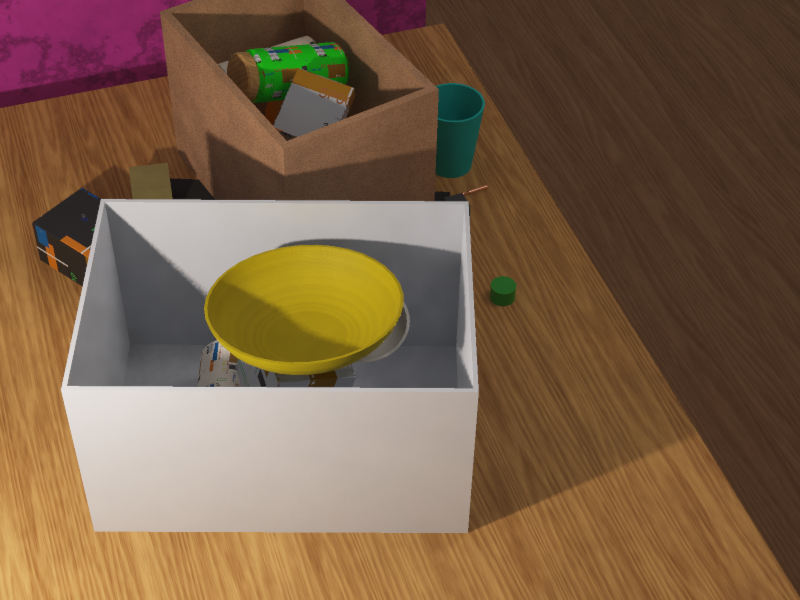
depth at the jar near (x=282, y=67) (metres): 1.71
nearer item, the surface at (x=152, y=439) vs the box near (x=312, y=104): surface at (x=152, y=439)
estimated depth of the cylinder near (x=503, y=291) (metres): 1.71
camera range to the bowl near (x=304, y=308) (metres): 1.51
